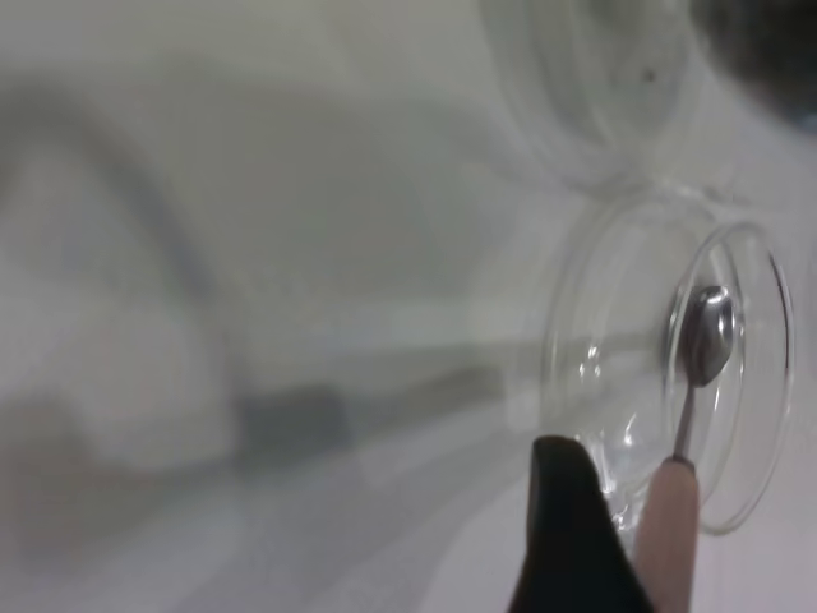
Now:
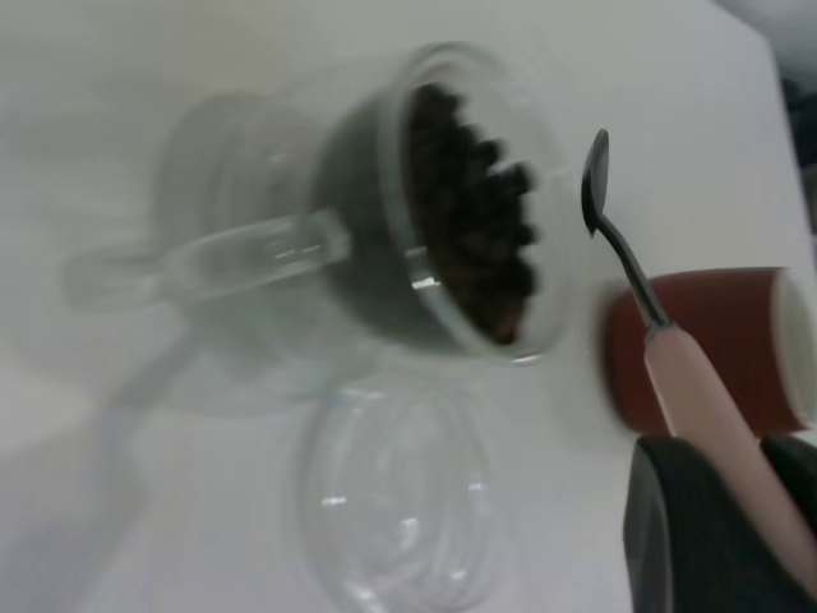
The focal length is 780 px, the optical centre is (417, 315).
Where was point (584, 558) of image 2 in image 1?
[798, 509]
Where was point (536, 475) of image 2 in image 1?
[777, 392]
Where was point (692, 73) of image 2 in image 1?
out of view
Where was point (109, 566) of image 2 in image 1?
[328, 315]
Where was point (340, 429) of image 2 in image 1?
[605, 245]
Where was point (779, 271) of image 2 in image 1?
out of view
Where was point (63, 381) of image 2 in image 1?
[316, 22]
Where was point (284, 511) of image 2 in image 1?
[530, 326]
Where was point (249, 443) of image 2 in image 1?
[509, 219]
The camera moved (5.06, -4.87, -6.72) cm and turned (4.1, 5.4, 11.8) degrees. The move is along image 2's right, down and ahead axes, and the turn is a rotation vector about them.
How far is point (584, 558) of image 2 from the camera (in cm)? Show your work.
In image 1: (798, 509)
Lens distortion: small
Without the rotation = (798, 509) rotated by (-4.1, -5.4, -11.8) degrees = (752, 486)
Shift in x = 752 - 584 = 168 px
Pixels from centre = 752 - 417 = 335 px
Depth = (focal length × move right - pixels from centre × move ahead) / shift = (780 × 5.06 - 335 × (-6.72)) / 168 = (3946.8 - (-2251.2)) / 168 = 6198 / 168 = 36.9 cm
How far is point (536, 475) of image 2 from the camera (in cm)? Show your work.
In image 1: (777, 392)
Lens distortion: small
Without the rotation = (777, 392) rotated by (-4.1, -5.4, -11.8) degrees = (707, 379)
Shift in x = 707 - 536 = 171 px
Pixels from centre = 707 - 417 = 290 px
Depth = (focal length × move right - pixels from centre × move ahead) / shift = (780 × 5.06 - 290 × (-6.72)) / 171 = (3946.8 - (-1948.8)) / 171 = 5895.6 / 171 = 34.5 cm
